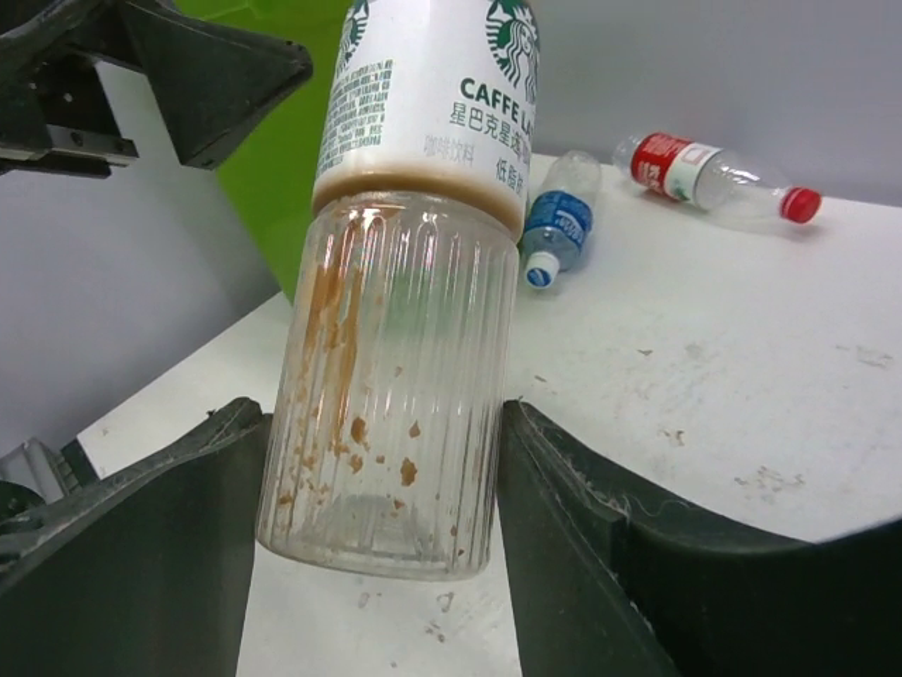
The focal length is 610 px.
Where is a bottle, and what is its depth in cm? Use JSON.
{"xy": [377, 499], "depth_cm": 11.0}
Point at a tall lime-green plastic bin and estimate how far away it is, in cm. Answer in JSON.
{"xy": [265, 177], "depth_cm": 56.4}
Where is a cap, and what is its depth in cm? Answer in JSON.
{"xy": [801, 203], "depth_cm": 55.7}
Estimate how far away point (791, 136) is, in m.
0.615
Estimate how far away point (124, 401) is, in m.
0.766
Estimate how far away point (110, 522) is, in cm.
7.4
